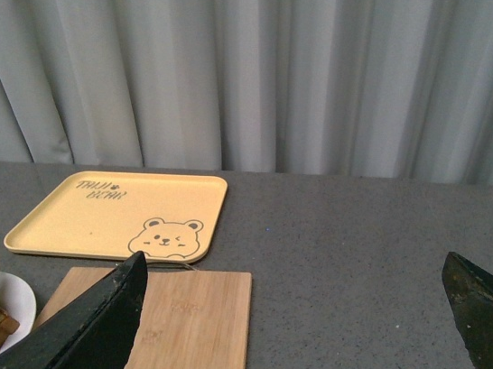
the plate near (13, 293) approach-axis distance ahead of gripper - 21.9 centimeters
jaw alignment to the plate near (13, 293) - left 29.5 centimeters, then down 25.6 centimeters
